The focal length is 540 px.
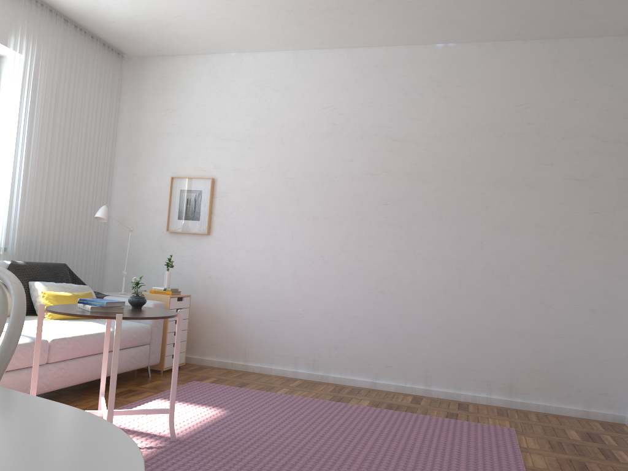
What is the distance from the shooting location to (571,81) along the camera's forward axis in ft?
13.9

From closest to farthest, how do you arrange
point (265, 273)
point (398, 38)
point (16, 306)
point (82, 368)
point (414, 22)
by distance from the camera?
point (16, 306) < point (82, 368) < point (414, 22) < point (398, 38) < point (265, 273)

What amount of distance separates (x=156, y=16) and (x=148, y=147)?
1296 millimetres

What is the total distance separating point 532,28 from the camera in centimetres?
415

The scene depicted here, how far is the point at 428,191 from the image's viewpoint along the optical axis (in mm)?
4496

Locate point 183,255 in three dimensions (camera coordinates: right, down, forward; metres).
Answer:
(-1.23, 0.10, 5.11)

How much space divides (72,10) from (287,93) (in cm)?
188

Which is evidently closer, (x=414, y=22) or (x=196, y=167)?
(x=414, y=22)

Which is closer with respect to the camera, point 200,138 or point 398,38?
point 398,38

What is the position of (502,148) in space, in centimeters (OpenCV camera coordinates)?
(151, -78, 435)

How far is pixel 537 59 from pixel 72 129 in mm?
3906

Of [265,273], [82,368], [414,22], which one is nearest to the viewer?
[82,368]

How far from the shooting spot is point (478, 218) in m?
4.37

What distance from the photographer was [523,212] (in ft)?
14.0

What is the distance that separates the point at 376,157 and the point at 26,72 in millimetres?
2847

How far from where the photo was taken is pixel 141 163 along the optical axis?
17.4ft

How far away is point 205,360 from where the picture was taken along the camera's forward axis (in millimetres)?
4953

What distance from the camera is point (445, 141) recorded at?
4.48 meters

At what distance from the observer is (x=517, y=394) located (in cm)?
420

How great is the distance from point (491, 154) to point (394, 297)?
4.60 feet

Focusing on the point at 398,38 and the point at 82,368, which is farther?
the point at 398,38

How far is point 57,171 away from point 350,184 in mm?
2482

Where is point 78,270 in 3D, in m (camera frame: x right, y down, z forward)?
(-2.13, 0.23, 4.90)
